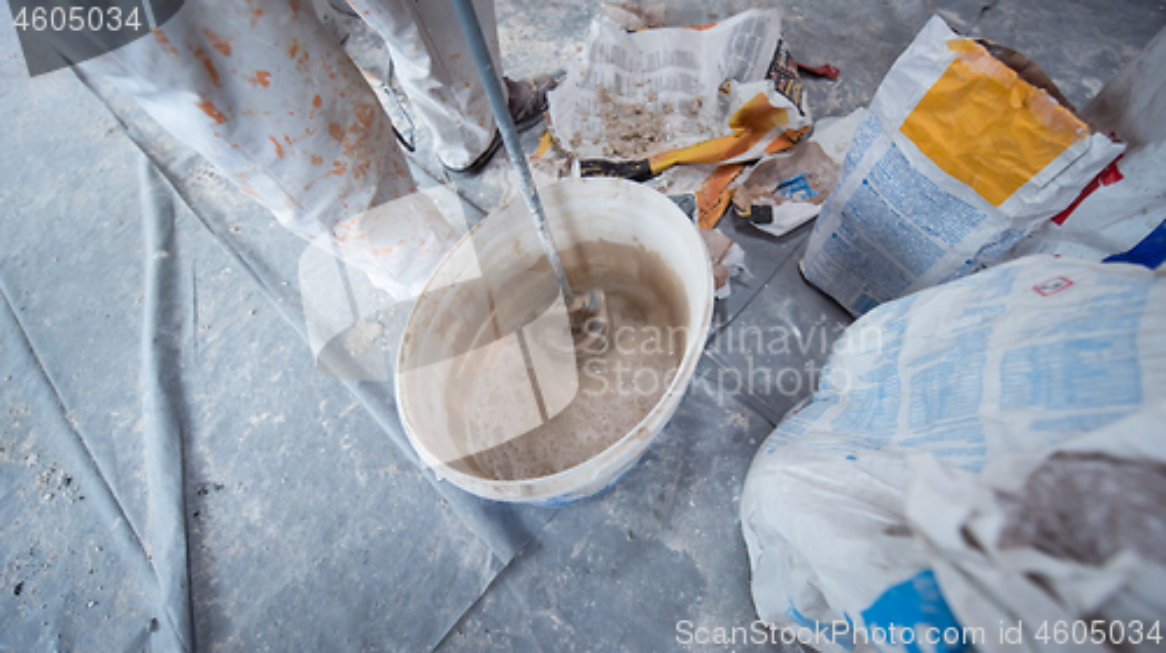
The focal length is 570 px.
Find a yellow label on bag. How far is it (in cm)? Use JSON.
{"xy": [989, 124], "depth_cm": 84.3}
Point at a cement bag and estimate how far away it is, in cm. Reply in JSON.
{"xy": [945, 173], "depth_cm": 90.9}
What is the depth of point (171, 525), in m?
1.281
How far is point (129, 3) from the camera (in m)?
0.792
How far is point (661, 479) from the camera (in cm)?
124.2
